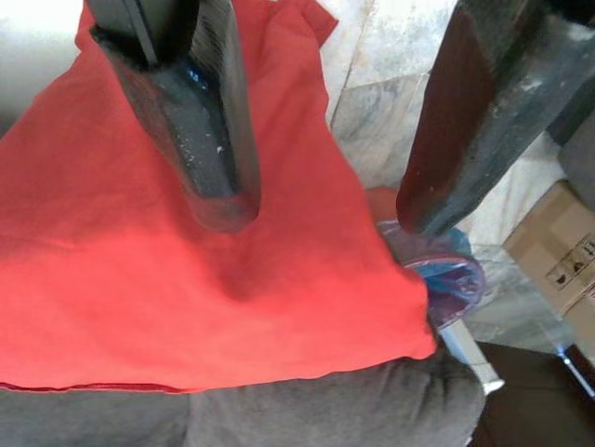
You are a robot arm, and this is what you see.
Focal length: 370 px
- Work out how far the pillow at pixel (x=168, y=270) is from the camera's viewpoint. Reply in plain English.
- From the lens, the pillow at pixel (x=168, y=270) is about 20.6 centimeters away.
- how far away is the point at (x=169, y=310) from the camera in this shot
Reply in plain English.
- Measured from the camera, the point at (x=169, y=310) is 20.6 centimeters away.
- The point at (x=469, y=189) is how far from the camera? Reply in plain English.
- The camera's distance to the point at (x=469, y=189) comes out to 7.1 centimeters.
